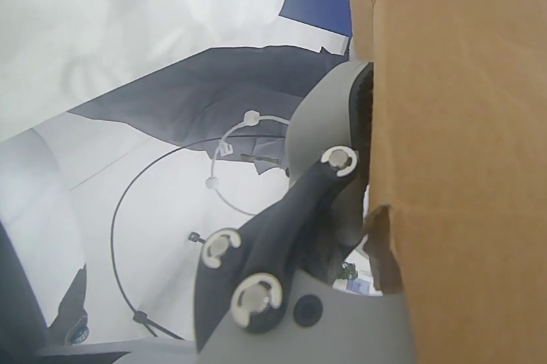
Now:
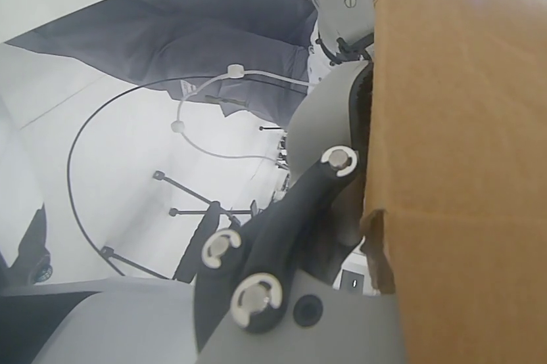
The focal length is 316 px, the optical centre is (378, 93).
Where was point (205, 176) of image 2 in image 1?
hidden
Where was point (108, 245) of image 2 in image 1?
[142, 309]
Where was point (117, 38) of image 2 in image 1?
[164, 103]
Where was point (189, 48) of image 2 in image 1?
[227, 110]
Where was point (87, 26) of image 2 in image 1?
[139, 93]
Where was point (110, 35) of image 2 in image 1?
[158, 101]
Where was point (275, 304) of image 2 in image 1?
on the gripper
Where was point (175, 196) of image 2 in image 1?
hidden
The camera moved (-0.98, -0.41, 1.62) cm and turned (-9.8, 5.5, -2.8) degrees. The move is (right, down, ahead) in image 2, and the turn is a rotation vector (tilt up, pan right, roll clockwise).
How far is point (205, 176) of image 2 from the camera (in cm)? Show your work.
Same point in image 1: hidden, so can't triangulate
Depth by eye ≈ 259.2 cm
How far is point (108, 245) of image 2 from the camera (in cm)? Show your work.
Same point in image 1: (142, 309)
Lens distortion: too large to triangulate
Depth by eye ≈ 156.5 cm
